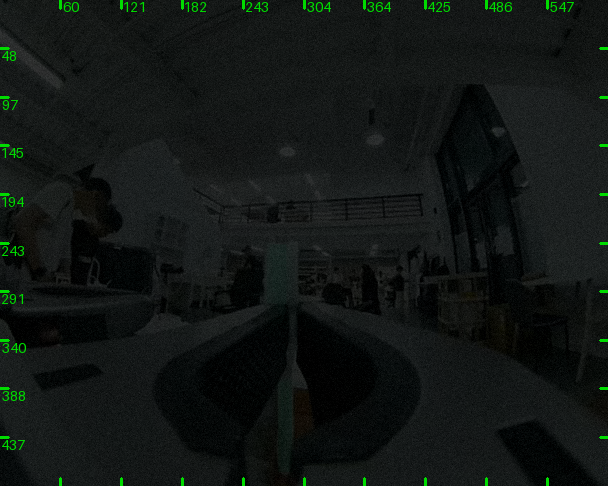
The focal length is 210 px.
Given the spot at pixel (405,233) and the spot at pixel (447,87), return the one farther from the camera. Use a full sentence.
Of the spot at pixel (405,233) and the spot at pixel (447,87), the one sitting further away is the spot at pixel (405,233).
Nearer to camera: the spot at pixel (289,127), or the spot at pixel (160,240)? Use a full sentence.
Comparing the spot at pixel (289,127) with the spot at pixel (160,240), the nearer to the camera is the spot at pixel (160,240).
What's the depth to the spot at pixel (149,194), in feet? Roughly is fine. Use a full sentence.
Looking through the camera, the spot at pixel (149,194) is about 11ft away.
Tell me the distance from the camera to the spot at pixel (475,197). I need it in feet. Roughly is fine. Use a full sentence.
The range from the camera to the spot at pixel (475,197) is 12ft.
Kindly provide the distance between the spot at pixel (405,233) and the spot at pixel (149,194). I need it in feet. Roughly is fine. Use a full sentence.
The vector from the spot at pixel (405,233) to the spot at pixel (149,194) has a length of 22ft.
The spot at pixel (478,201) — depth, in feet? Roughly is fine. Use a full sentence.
The camera's distance to the spot at pixel (478,201) comes out to 12ft.
